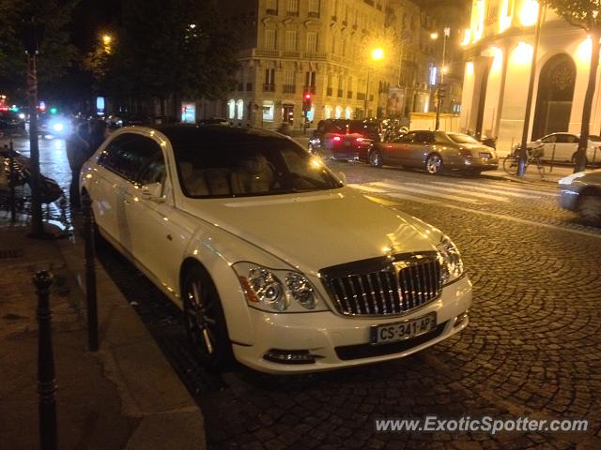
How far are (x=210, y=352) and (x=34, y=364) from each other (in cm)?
120

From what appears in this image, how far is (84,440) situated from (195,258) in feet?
4.47

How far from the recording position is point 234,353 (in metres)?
3.59

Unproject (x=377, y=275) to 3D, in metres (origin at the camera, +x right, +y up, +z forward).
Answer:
(0.48, -0.31, 3.51)

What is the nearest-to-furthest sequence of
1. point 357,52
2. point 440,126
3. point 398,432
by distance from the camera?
point 398,432, point 440,126, point 357,52

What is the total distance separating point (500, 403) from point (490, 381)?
32cm

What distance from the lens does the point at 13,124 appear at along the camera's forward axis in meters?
37.6

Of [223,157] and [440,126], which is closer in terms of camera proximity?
[223,157]

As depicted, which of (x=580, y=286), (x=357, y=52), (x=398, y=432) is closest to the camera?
(x=398, y=432)

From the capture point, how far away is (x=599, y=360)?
13.9 feet

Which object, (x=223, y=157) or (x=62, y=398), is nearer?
(x=62, y=398)

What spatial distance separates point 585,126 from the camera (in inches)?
695

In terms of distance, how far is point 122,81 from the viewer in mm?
42438

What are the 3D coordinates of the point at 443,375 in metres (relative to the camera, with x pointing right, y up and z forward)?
(1.00, -1.05, 3.92)

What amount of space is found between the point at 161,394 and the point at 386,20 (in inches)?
2969

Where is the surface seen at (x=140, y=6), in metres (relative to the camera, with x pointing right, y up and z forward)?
(-11.27, 15.44, 39.66)

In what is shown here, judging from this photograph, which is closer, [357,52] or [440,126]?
[440,126]

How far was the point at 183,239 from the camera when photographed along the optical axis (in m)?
4.13

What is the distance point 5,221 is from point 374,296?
717 cm

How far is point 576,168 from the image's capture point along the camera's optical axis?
18.0 m

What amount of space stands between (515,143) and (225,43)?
2164cm

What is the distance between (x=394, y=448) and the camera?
10.1ft

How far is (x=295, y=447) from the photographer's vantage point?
3.08 meters
